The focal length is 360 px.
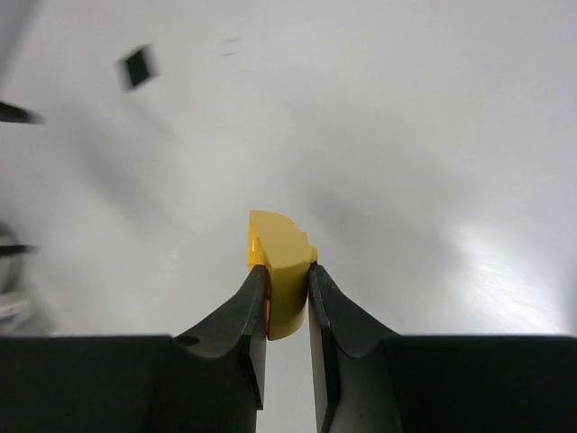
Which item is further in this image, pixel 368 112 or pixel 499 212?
pixel 368 112

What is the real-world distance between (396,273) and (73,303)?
45.7 centimetres

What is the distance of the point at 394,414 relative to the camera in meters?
0.037

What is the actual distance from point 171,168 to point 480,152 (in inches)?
13.85

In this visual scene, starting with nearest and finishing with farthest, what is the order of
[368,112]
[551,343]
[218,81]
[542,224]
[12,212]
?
1. [551,343]
2. [542,224]
3. [368,112]
4. [218,81]
5. [12,212]

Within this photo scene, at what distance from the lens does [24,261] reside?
0.552m

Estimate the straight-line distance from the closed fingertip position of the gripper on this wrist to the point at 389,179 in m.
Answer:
0.238

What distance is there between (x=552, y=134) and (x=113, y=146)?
510 millimetres

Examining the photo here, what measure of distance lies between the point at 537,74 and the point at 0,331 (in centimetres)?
76.8

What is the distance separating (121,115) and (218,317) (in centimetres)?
47.9

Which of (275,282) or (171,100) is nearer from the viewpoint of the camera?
(275,282)

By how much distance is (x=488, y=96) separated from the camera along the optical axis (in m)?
0.325

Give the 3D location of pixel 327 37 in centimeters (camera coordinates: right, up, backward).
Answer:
(3.5, 19.8, -38.0)

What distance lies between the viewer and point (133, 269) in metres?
0.472

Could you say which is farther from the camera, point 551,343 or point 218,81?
point 218,81

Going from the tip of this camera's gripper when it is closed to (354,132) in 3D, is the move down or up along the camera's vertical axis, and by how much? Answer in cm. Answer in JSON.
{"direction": "up", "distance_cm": 11.4}

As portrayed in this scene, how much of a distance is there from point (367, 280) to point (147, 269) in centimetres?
28.6

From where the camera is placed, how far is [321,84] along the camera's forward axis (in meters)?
0.382

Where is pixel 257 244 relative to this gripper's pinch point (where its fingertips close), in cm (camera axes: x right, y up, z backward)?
(-1.3, 1.2, -0.3)

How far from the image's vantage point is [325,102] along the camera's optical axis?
38.0cm

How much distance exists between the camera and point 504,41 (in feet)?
1.053

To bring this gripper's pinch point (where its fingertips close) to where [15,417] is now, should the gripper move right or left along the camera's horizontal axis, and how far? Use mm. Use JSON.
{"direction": "left", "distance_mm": 21}

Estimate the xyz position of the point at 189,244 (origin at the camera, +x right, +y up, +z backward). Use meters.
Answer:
(-0.131, -0.029, -0.440)

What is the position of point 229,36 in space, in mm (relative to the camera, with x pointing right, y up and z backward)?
(-79, 221, -423)

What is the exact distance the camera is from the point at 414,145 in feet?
1.142

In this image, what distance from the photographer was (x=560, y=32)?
30.6cm

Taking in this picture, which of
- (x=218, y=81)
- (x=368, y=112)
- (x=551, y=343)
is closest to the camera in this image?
(x=551, y=343)
